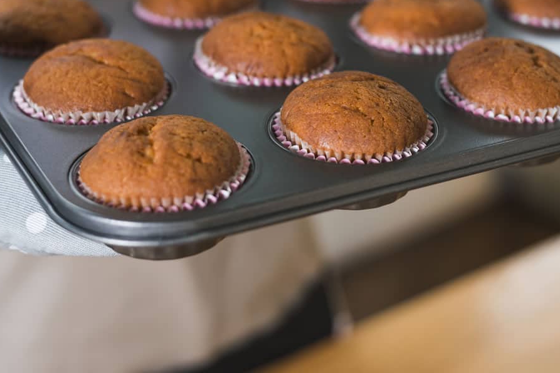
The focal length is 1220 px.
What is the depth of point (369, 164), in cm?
54.1
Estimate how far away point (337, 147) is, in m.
0.544
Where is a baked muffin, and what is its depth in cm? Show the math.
Position in the image: (163, 165)
Opposite edges: (79, 170), (248, 158)
Size in the image = sqrt((248 - 79)**2 + (170 - 158)**2) = 169 px
True size ~ 7.1 cm
Distance from the camera = focal length * true size / size in the image = 1220 * 7.1 / 169 = 51.3 cm
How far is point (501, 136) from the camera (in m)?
0.564
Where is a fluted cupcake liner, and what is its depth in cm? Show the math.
Position in the image: (176, 200)
Opposite edges: (88, 198), (243, 183)
Size in the image = sqrt((243 - 88)**2 + (198 - 183)**2) = 156 px
True size ~ 6.4 cm
Distance from the camera = focal length * true size / size in the image = 1220 * 6.4 / 156 = 50.1 cm
